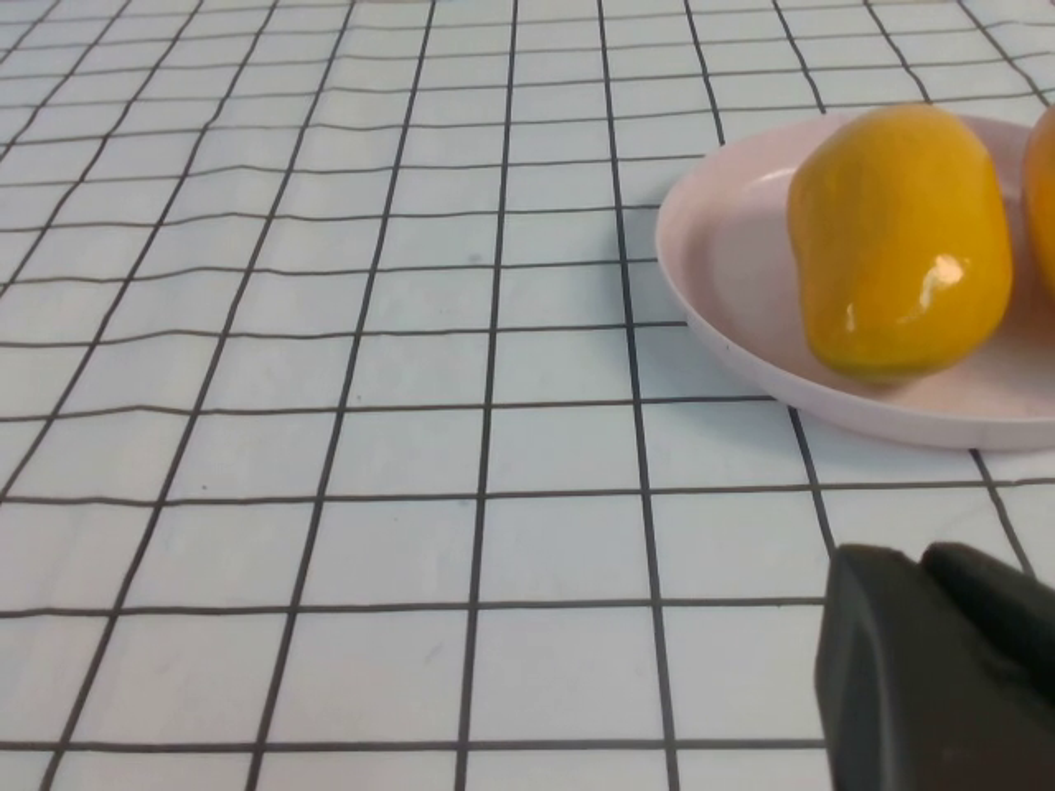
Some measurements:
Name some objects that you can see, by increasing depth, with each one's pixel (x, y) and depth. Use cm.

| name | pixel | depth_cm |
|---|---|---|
| yellow mango | [900, 239] | 29.4 |
| yellow mango | [1039, 162] | 34.0 |
| pink plate | [724, 252] | 38.2 |

